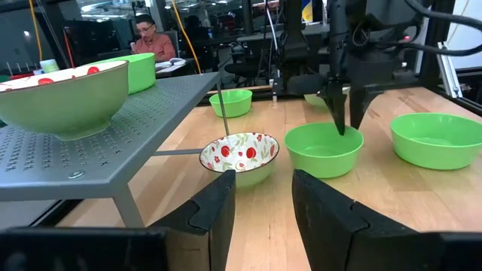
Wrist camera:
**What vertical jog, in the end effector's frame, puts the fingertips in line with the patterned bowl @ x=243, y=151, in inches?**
It's 4 inches down in the gripper's frame.

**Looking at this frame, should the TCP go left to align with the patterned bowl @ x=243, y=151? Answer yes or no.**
Yes.

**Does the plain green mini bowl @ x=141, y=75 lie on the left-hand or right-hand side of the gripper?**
Left, judging by the image.

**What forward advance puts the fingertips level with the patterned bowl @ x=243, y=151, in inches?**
That'd be 12 inches.

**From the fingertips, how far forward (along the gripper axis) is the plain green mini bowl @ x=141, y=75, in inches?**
Something like 11 inches.

